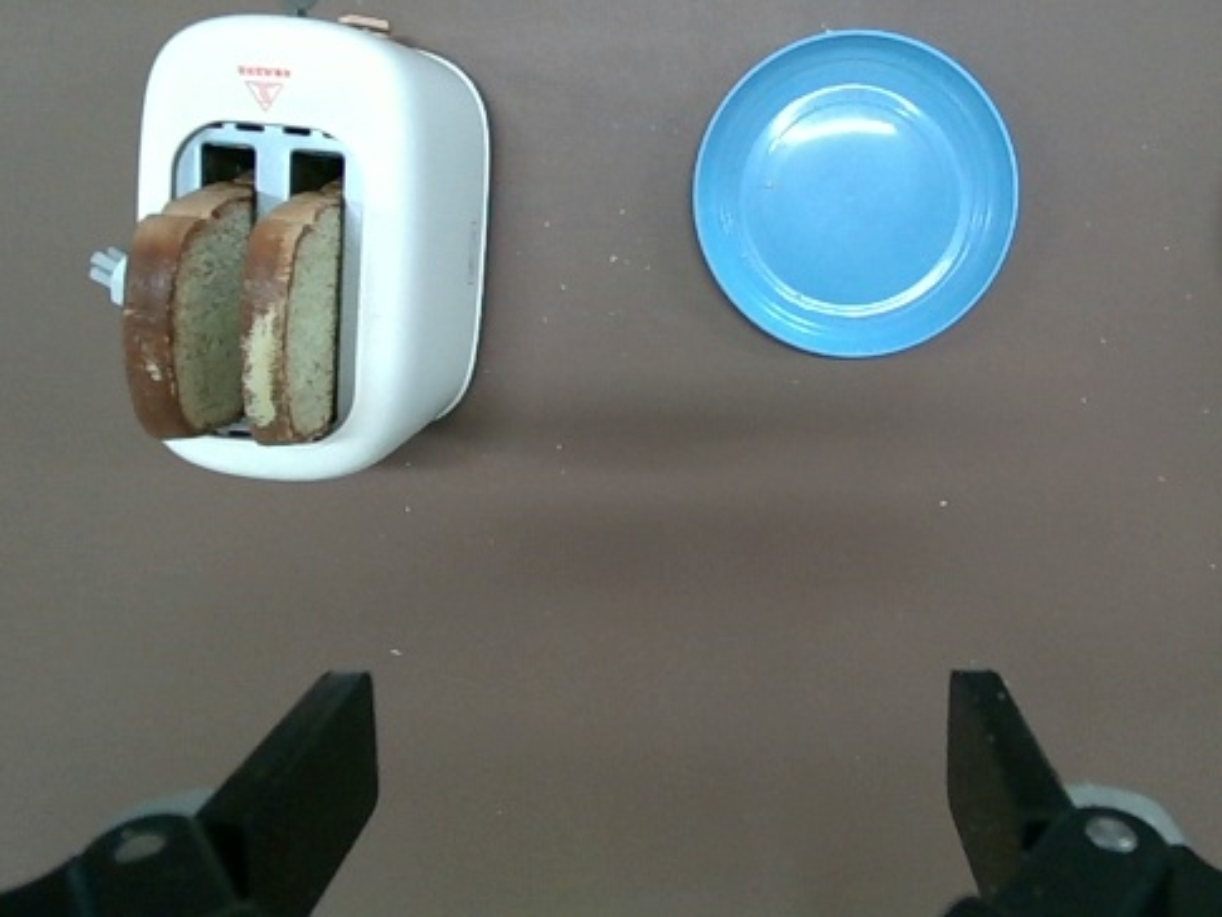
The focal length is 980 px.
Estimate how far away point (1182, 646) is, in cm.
66.7
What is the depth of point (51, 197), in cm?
60.8
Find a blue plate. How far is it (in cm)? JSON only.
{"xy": [855, 167], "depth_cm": 60.8}
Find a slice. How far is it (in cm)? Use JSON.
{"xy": [182, 273], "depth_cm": 39.5}
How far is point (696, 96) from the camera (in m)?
0.61
